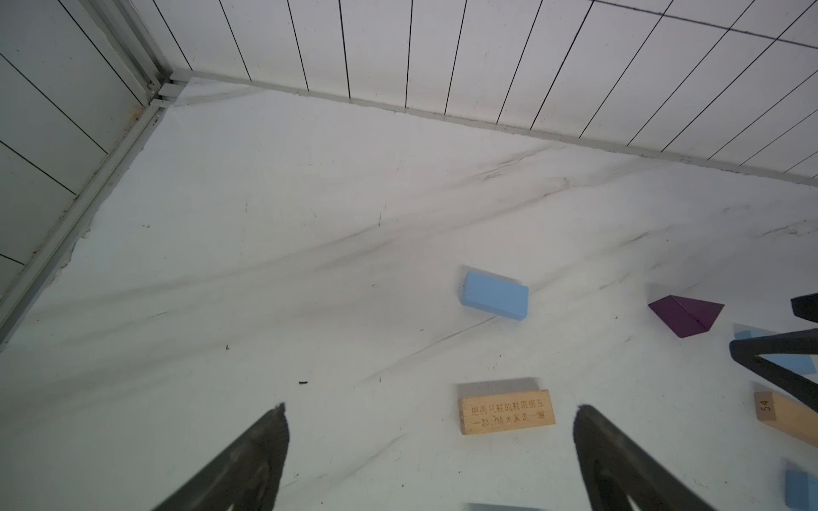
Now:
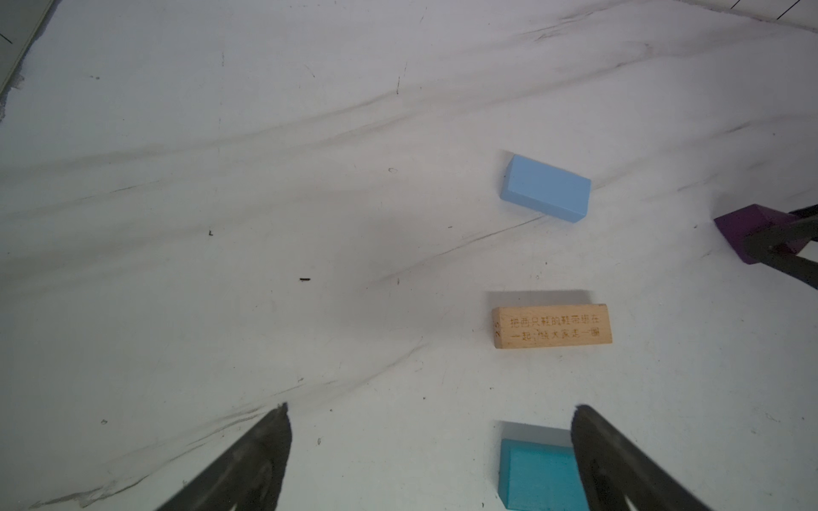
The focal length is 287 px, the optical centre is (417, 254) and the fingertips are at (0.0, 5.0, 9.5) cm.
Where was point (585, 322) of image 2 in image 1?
[532, 407]
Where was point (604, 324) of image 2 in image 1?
[548, 407]
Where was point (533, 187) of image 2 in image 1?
[484, 295]
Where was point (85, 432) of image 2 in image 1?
out of view
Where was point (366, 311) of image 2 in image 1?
[353, 408]
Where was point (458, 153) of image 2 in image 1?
[426, 269]
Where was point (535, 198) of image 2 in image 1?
[486, 304]
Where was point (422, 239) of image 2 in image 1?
[399, 342]
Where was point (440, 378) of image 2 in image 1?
[416, 465]
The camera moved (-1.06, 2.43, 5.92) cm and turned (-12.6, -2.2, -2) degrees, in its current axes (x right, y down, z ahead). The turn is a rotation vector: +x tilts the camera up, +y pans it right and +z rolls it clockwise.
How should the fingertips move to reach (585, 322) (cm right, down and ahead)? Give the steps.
Match in image 1: (532, 407)
Lens distortion: small
With the camera's turn undone = (532, 407) rotated by (12.6, 2.2, 2) degrees = (530, 339)
Disparity in x = 530 - 585 = -55 px
Pixels from centre = 530 - 417 = 113 px
Depth = (focal length * move right - pixels from centre * move ahead) / disparity = (287 * (-1.06) - 113 * 5.92) / (-55) = (-304.22 - 668.96) / (-55) = -973.18 / (-55) = 17.7 cm
Right of the camera ≈ 10.3 cm
Down from the camera ≈ 3.9 cm
From the fingertips = (right, down, depth) - fingertips = (10.3, 3.9, 17.7) - (0.0, 5.0, 9.5) = (10.3, -1.1, 8.2) cm
Between the fingers? no
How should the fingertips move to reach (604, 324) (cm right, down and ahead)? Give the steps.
Match in image 1: (548, 407)
Lens distortion: small
With the camera's turn undone = (548, 407) rotated by (12.6, 2.2, 2) degrees = (545, 339)
Disparity in x = 545 - 604 = -59 px
Pixels from centre = 545 - 417 = 128 px
Depth = (focal length * move right - pixels from centre * move ahead) / disparity = (287 * (-1.06) - 128 * 5.92) / (-59) = (-304.22 - 757.76) / (-59) = -1061.98 / (-59) = 18.0 cm
Right of the camera ≈ 11.7 cm
Down from the camera ≈ 4.1 cm
From the fingertips = (right, down, depth) - fingertips = (11.7, 4.1, 18.0) - (0.0, 5.0, 9.5) = (11.7, -0.9, 8.5) cm
Between the fingers? no
